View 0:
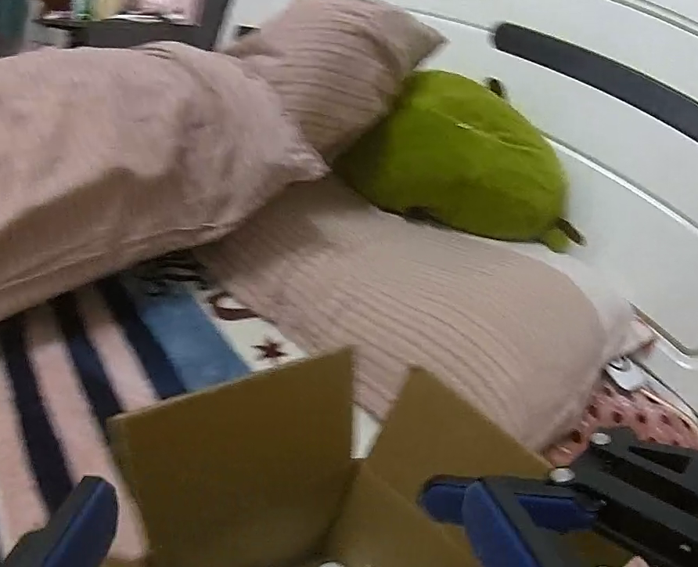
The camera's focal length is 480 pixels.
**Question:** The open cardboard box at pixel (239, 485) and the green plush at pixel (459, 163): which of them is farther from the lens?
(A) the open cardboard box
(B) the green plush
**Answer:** (B) the green plush

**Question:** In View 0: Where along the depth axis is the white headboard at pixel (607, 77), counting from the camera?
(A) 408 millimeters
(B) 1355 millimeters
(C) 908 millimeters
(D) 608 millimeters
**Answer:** (D) 608 millimeters

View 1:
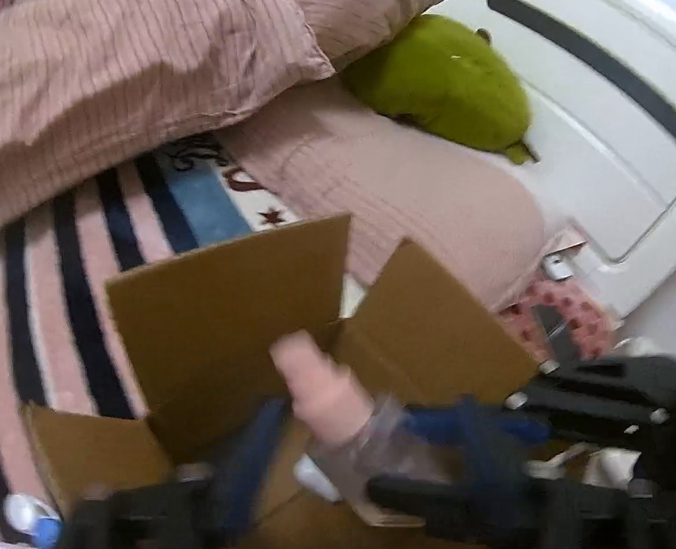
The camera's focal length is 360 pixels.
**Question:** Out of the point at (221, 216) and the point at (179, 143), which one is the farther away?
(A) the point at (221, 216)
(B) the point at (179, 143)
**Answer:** (B) the point at (179, 143)

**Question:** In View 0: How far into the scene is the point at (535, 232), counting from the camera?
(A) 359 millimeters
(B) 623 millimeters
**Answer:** (B) 623 millimeters

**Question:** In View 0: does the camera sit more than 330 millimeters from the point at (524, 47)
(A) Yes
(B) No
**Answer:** (A) Yes

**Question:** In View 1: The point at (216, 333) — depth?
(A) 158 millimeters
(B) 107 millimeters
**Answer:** (A) 158 millimeters

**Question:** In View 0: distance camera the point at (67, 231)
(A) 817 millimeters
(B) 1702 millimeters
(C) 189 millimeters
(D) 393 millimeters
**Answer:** (D) 393 millimeters

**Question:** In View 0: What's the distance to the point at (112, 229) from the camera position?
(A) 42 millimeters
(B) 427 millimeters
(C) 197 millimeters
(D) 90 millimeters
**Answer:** (B) 427 millimeters

